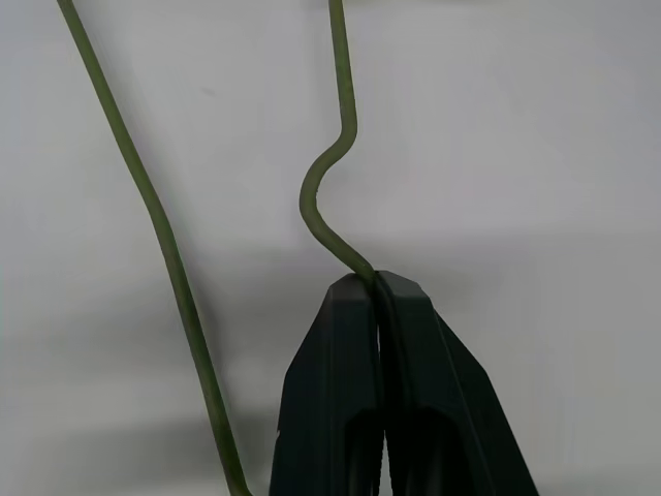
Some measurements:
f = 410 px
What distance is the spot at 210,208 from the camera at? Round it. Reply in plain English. The distance between the lens and the spot at 210,208 is 4 inches.
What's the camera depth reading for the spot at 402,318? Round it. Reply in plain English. The camera sees the spot at 402,318 at a depth of 3 inches.
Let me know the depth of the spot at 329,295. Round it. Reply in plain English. Looking through the camera, the spot at 329,295 is about 3 inches away.
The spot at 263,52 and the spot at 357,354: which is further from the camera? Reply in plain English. For the spot at 263,52 versus the spot at 357,354, the deeper object is the spot at 263,52.
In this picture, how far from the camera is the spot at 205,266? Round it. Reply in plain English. From where the picture was taken, the spot at 205,266 is about 4 inches away.
